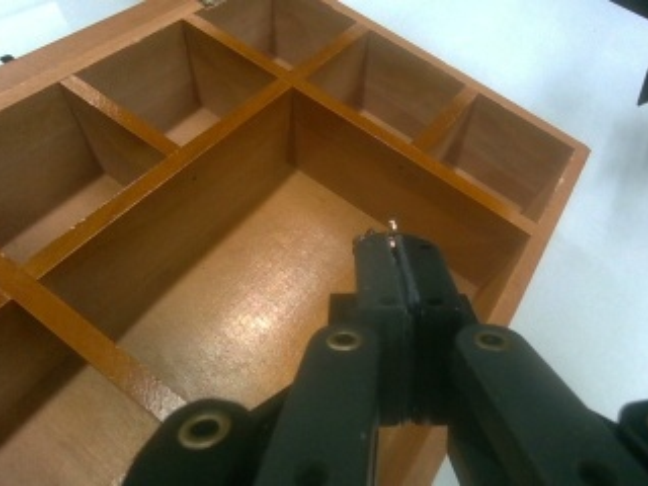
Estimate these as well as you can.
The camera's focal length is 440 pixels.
[request] Is the point at (138, 203) at a shallower depth than the point at (90, 65)?
[reply] Yes
[request] camera to the point at (173, 25) distance pls
Report lengths in cm. Round it.
[reply] 20 centimeters
[request] the depth at the point at (146, 233) (cm)? Round it.
[reply] 16 centimeters
